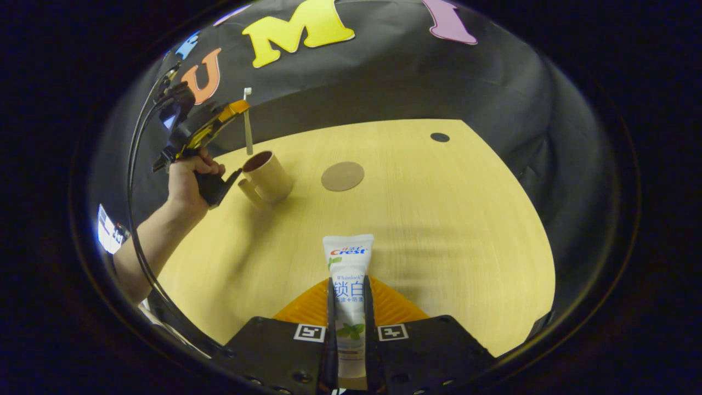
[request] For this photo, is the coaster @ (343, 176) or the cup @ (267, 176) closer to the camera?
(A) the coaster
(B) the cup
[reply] B
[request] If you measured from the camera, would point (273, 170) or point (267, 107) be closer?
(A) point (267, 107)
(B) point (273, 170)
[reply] B
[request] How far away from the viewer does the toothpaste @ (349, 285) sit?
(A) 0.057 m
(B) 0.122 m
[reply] B
